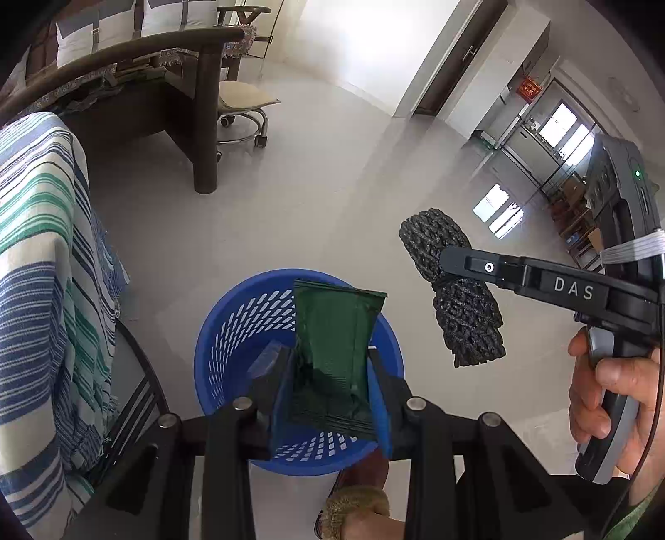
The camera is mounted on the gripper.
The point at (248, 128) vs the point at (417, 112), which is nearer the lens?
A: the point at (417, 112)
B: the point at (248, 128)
B
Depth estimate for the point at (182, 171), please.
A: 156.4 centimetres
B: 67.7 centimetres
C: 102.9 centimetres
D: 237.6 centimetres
B
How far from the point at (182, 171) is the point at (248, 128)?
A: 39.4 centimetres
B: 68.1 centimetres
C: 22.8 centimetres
A
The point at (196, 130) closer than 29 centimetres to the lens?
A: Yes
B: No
B
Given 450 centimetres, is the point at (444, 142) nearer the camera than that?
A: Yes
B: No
A
